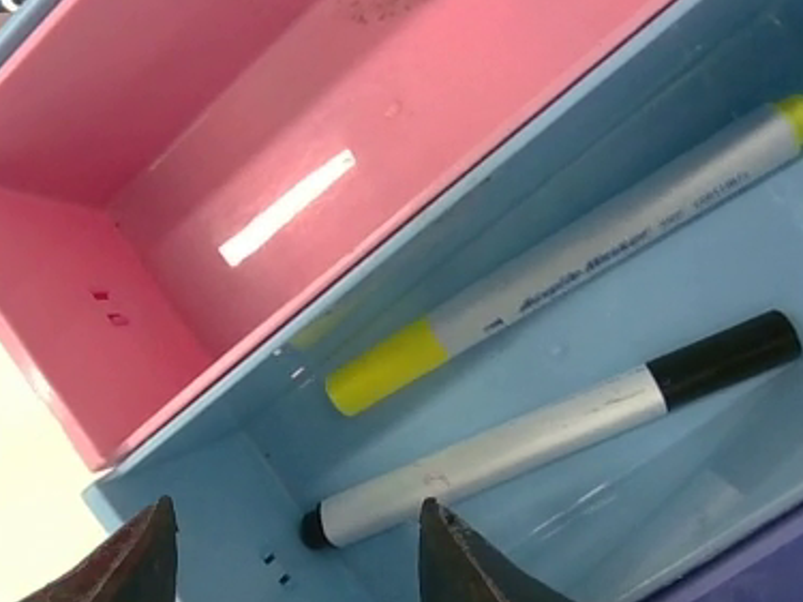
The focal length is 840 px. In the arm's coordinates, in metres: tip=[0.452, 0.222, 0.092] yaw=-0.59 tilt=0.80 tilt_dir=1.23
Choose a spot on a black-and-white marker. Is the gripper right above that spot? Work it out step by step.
Black-and-white marker: at (547, 435)
Spot straight below the gripper: (364, 468)
Error right in the picture ≈ 0.045 m
Error up in the picture ≈ 0.010 m
Picture right, in the arm's axes = (cos(yaw), sin(yaw)) = (cos(-0.59), sin(-0.59)) = (0.831, -0.556)
Picture up, in the arm's axes = (-sin(yaw), cos(yaw)) = (0.556, 0.831)
Move = error right × picture right + error up × picture up = 0.045 × (0.831, -0.556) + 0.010 × (0.556, 0.831) = (0.043, -0.017) m
New position = tip + move = (0.452, 0.222) + (0.043, -0.017) = (0.495, 0.205) m
Length of the move = √(0.043² + (-0.017)²) = 0.046 m
Lined up (within 0.02 m)? 0.046 ≥ 0.02, so no
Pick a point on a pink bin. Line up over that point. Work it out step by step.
Pink bin: at (268, 91)
Spot straight below the gripper: (364, 468)
Error right in the picture ≈ -0.025 m
Error up in the picture ≈ 0.096 m
Picture right, in the arm's axes = (cos(yaw), sin(yaw)) = (cos(-0.59), sin(-0.59)) = (0.831, -0.556)
Picture up, in the arm's axes = (-sin(yaw), cos(yaw)) = (0.556, 0.831)
Move = error right × picture right + error up × picture up = -0.025 × (0.831, -0.556) + 0.096 × (0.556, 0.831) = (0.033, 0.094) m
New position = tip + move = (0.452, 0.222) + (0.033, 0.094) = (0.485, 0.316) m
Length of the move = √(0.033² + 0.094²) = 0.100 m
Lined up before moving (within 0.02 m)? 0.100 ≥ 0.02, so no
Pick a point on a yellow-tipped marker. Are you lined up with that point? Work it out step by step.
Yellow-tipped marker: at (589, 251)
Spot straight below the gripper: (364, 468)
Error right in the picture ≈ 0.055 m
Error up in the picture ≈ 0.053 m
Picture right, in the arm's axes = (cos(yaw), sin(yaw)) = (cos(-0.59), sin(-0.59)) = (0.831, -0.556)
Picture up, in the arm's axes = (-sin(yaw), cos(yaw)) = (0.556, 0.831)
Move = error right × picture right + error up × picture up = 0.055 × (0.831, -0.556) + 0.053 × (0.556, 0.831) = (0.075, 0.013) m
New position = tip + move = (0.452, 0.222) + (0.075, 0.013) = (0.527, 0.235) m
Length of the move = √(0.075² + 0.013²) = 0.076 m
Lined up (within 0.02 m)? 0.076 ≥ 0.02, so no
